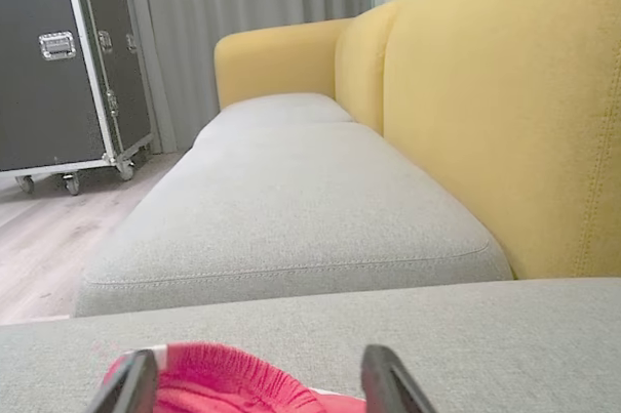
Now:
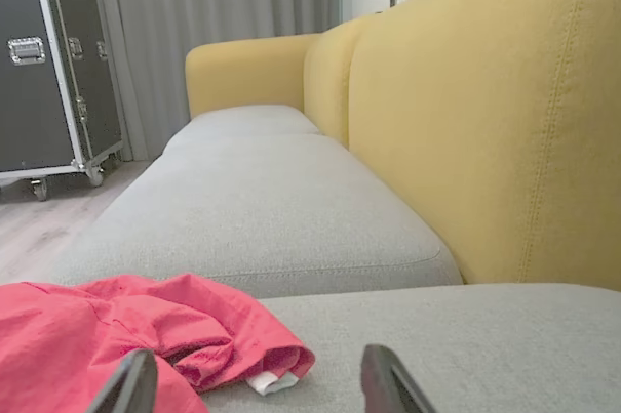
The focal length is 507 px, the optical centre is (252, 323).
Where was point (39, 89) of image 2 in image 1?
[70, 84]
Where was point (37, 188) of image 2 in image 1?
[69, 182]
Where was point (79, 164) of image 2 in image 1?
[110, 158]
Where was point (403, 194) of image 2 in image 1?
[445, 182]
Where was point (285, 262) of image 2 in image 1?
[325, 257]
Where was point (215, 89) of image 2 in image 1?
[244, 79]
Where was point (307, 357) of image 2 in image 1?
hidden
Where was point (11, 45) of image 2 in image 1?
[42, 40]
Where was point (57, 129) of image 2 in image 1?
[88, 124]
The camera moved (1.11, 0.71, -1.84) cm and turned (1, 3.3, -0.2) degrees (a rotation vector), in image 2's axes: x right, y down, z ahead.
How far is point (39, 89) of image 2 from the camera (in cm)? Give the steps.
In image 1: (70, 84)
Lens distortion: small
Without the rotation = (70, 84) rotated by (-1, -3.3, 0.2) degrees = (39, 89)
Shift in x = 39 − 39 = 0 px, too small to triangulate
Estimated depth ≈ 236.8 cm
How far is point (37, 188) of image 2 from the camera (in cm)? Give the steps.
In image 1: (69, 182)
Lens distortion: small
Without the rotation = (69, 182) rotated by (-1, -3.3, 0.2) degrees = (37, 188)
Shift in x = 37 − 37 = 0 px, too small to triangulate
Estimated depth ≈ 259.7 cm
